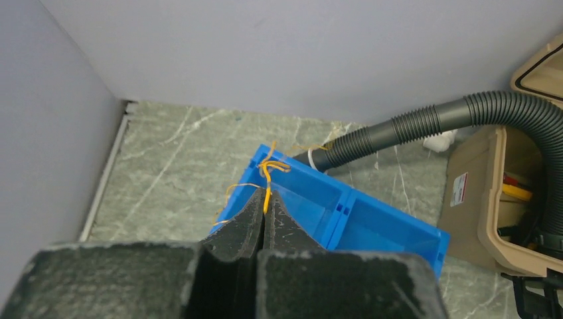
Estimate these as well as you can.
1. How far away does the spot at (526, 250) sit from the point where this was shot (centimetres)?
Roughly 33.2 cm from the viewpoint.
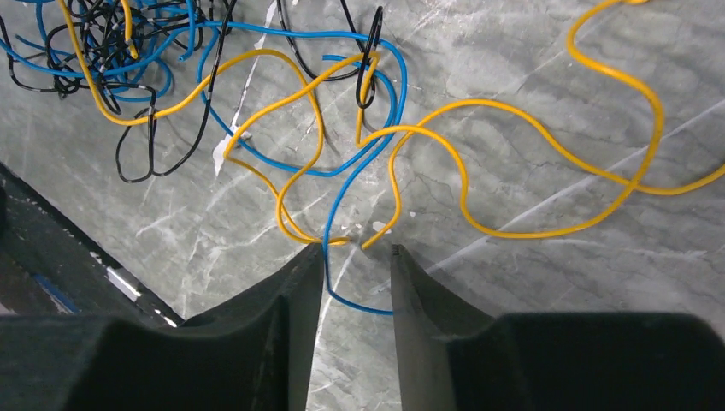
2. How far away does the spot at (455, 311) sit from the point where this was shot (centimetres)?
Roughly 8.0 cm from the viewpoint.
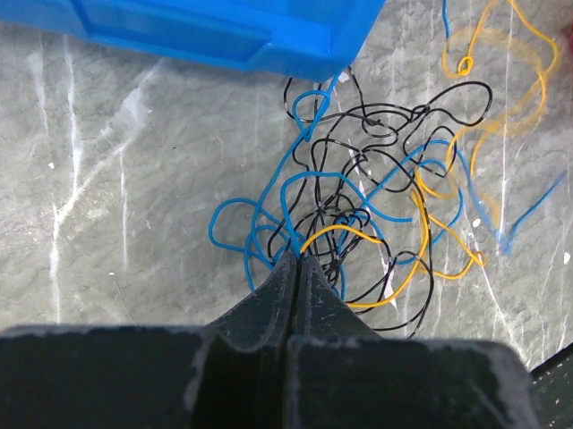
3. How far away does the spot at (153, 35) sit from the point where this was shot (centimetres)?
Roughly 16.4 cm from the viewpoint.
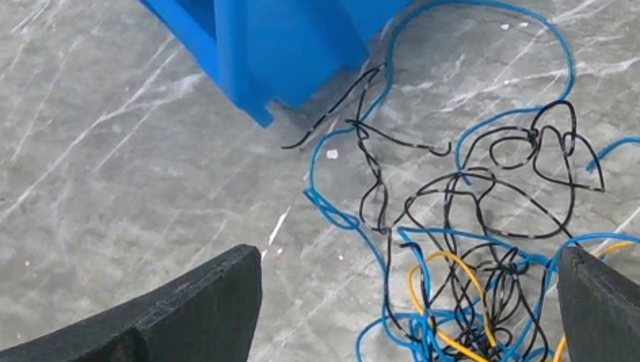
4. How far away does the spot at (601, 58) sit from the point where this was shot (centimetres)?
Roughly 29.1 cm from the viewpoint.
